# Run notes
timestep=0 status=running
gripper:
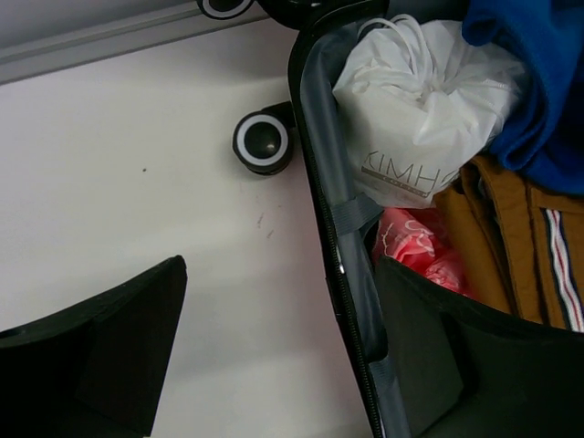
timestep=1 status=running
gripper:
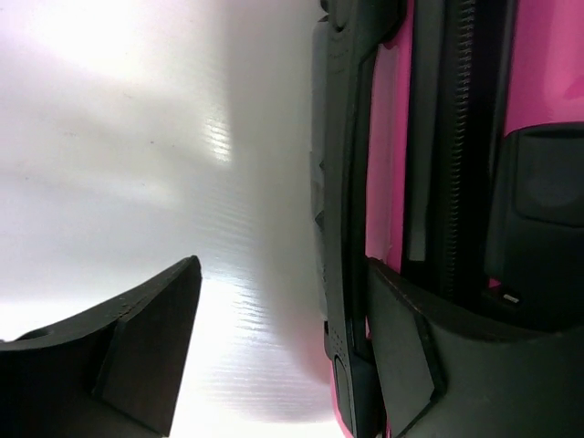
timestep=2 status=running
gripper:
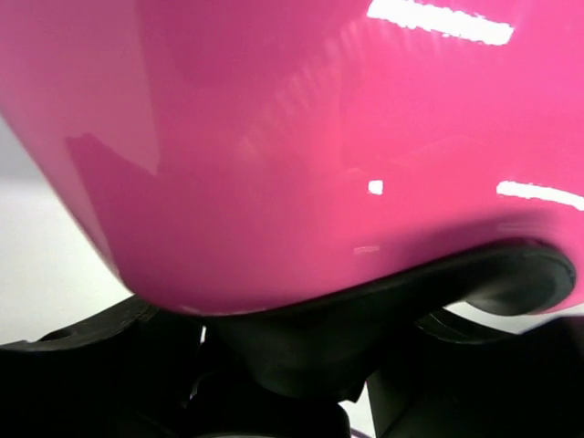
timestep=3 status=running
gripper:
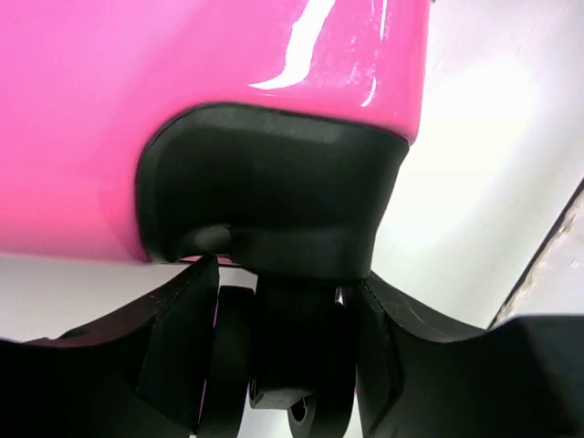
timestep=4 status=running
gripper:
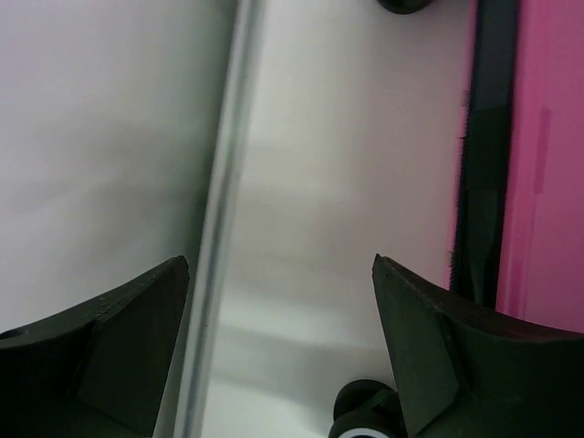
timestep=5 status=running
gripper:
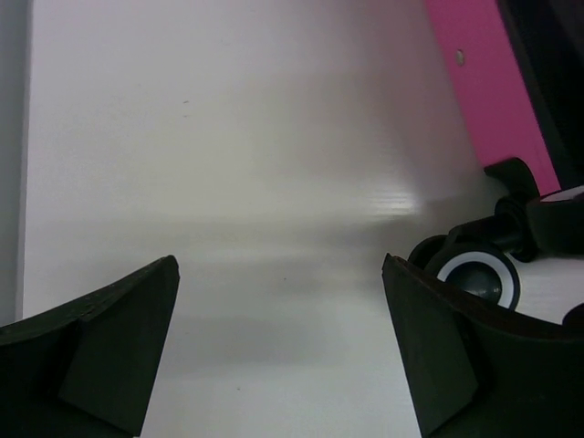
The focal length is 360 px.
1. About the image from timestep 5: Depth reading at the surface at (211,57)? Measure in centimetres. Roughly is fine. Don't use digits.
twenty-seven centimetres
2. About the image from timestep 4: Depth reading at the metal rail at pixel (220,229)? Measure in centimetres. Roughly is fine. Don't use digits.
thirty centimetres
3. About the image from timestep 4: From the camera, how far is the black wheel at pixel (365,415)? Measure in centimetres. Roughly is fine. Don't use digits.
twenty-five centimetres
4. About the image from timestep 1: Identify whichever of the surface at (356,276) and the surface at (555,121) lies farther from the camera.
the surface at (356,276)
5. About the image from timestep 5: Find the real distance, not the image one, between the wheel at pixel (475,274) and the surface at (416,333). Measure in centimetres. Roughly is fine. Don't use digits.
twelve centimetres
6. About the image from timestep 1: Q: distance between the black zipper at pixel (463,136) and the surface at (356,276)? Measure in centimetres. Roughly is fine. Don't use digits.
six centimetres
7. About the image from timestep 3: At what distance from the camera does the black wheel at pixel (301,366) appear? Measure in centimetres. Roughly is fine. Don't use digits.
eleven centimetres
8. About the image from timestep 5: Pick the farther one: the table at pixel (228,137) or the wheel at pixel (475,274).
the table
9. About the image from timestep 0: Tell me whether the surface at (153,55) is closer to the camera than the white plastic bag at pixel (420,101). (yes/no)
no
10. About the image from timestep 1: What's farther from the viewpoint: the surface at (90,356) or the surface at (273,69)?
the surface at (273,69)
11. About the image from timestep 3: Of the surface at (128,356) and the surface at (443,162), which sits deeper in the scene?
the surface at (443,162)
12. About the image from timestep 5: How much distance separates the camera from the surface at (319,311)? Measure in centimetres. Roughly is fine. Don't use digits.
twenty-six centimetres
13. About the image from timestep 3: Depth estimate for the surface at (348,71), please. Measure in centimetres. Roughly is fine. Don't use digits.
eight centimetres
